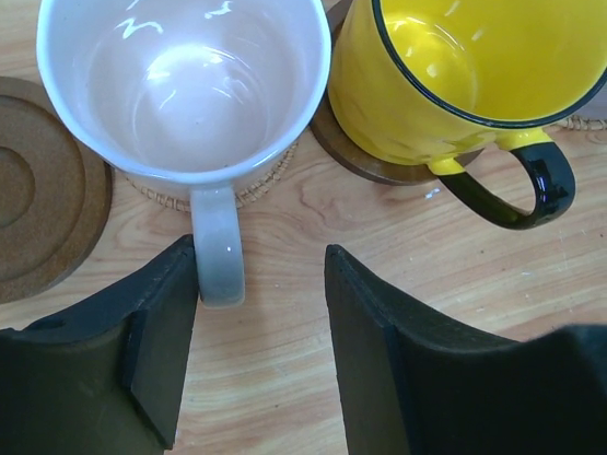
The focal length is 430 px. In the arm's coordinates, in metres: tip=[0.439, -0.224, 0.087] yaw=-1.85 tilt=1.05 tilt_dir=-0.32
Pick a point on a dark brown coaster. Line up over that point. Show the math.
Dark brown coaster: pixel (10, 198)
Where the gripper would land: (253, 257)
Gap right in the picture ≈ -0.119 m
Gap up in the picture ≈ 0.024 m
Picture right, in the arm's axes = (cos(yaw), sin(yaw)) = (cos(-1.85), sin(-1.85)) = (-0.276, -0.961)
Picture up, in the arm's axes = (-sin(yaw), cos(yaw)) = (0.961, -0.276)
Move = gap right × picture right + gap up × picture up = -0.119 × (-0.276, -0.961) + 0.024 × (0.961, -0.276) = (0.056, 0.108) m
Target = tip + move = (0.439, -0.224) + (0.056, 0.108) = (0.495, -0.116) m
Distance to move = √(0.056² + 0.108²) = 0.122 m
Lined up before moving (within 0.02 m)? 0.122 ≥ 0.02, so no
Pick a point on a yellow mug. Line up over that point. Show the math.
Yellow mug: pixel (471, 43)
Where the gripper would land: (253, 257)
Gap right in the picture ≈ 0.103 m
Gap up in the picture ≈ 0.105 m
Picture right, in the arm's axes = (cos(yaw), sin(yaw)) = (cos(-1.85), sin(-1.85)) = (-0.276, -0.961)
Picture up, in the arm's axes = (-sin(yaw), cos(yaw)) = (0.961, -0.276)
Move = gap right × picture right + gap up × picture up = 0.103 × (-0.276, -0.961) + 0.105 × (0.961, -0.276) = (0.072, -0.128) m
Target = tip + move = (0.439, -0.224) + (0.072, -0.128) = (0.511, -0.352) m
Distance to move = √(0.072² + (-0.128)²) = 0.147 m
Lined up before moving (within 0.02 m)? 0.147 ≥ 0.02, so no
